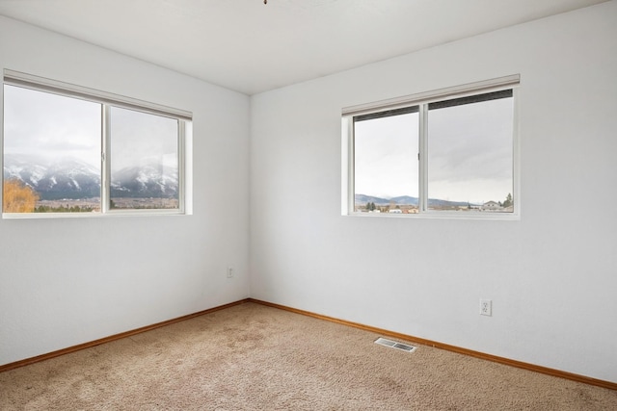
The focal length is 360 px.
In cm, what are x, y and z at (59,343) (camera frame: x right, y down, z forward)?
(-193, 107, 276)

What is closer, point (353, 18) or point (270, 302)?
point (353, 18)

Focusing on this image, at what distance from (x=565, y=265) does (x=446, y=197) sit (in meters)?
0.97

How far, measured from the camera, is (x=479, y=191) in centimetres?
291

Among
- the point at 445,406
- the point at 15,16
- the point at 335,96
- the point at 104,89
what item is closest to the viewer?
the point at 445,406

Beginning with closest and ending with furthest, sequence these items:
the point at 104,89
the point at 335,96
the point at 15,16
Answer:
the point at 15,16
the point at 104,89
the point at 335,96

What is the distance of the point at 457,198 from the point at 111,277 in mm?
3037

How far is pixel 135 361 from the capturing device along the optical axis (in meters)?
2.67

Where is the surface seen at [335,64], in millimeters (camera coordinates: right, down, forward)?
(260, -1339, 3369)

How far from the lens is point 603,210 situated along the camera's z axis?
92.0 inches

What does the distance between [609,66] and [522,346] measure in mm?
1997

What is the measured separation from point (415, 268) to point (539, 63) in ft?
5.92

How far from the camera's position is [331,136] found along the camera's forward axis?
3654 mm

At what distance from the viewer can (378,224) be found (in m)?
3.32

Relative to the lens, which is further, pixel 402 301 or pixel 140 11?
pixel 402 301

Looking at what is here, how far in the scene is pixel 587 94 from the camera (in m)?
2.38

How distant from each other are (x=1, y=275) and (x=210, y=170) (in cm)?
199

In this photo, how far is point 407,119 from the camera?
3268mm

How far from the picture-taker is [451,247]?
2.90 meters

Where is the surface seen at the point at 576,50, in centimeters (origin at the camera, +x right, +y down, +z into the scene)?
(182, -105, 242)

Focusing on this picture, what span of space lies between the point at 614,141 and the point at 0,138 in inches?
163

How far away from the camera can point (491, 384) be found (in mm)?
2350

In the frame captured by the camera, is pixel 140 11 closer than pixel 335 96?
Yes
